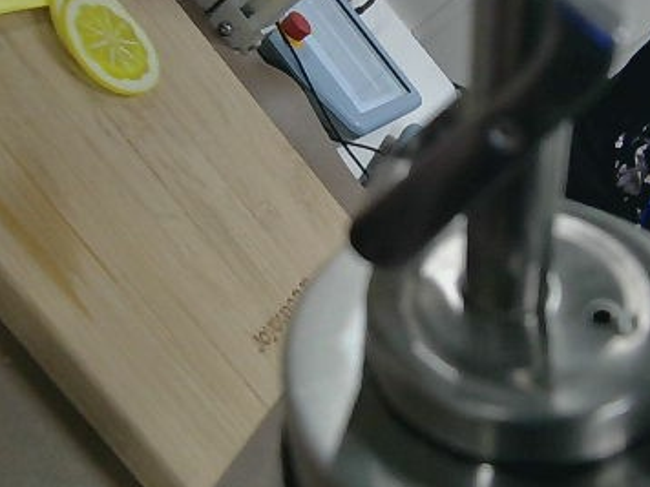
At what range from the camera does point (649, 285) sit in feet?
0.483

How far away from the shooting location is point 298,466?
150mm

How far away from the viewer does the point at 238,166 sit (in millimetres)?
470

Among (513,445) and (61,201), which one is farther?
(61,201)

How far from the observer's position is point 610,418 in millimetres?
131

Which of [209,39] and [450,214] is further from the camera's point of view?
[209,39]

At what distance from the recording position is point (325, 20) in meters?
0.928

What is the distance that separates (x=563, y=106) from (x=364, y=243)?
1.50 inches

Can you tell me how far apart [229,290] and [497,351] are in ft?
0.917

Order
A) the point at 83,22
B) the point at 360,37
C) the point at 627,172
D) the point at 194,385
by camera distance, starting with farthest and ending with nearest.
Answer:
the point at 627,172 → the point at 360,37 → the point at 83,22 → the point at 194,385

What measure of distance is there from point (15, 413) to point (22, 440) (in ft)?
0.034

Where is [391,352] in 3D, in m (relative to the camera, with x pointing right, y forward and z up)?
(0.011, 0.145, -0.018)

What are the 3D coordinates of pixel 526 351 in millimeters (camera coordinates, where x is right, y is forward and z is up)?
(33, 139, -18)

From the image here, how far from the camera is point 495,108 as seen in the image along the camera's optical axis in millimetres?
121

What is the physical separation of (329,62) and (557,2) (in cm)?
77.4

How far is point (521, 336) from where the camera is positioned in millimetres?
141

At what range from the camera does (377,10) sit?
46.41 inches

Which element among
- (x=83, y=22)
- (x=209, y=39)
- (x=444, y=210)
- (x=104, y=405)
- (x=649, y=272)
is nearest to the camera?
(x=444, y=210)

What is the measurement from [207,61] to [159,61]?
0.042m

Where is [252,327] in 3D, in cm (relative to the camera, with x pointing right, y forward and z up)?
(-3.3, 40.7, -3.9)

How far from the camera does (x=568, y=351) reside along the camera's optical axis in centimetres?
13.8

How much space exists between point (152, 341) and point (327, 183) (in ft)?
0.768

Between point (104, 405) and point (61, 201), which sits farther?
point (61, 201)
